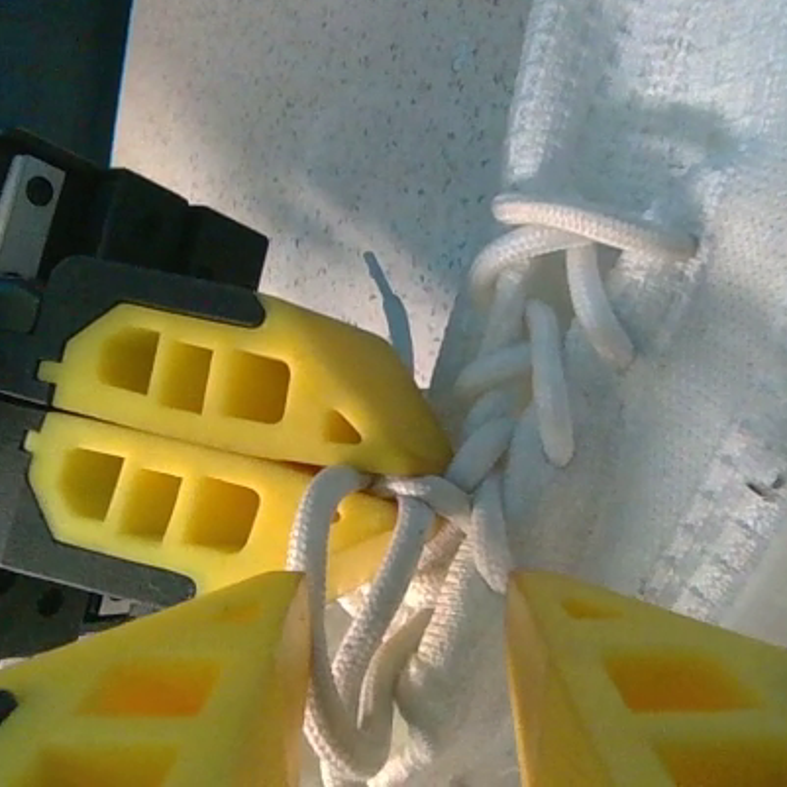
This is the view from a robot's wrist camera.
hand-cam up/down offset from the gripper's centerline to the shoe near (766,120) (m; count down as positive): -0.050
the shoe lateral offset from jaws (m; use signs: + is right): 0.051
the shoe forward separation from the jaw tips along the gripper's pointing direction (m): 0.042
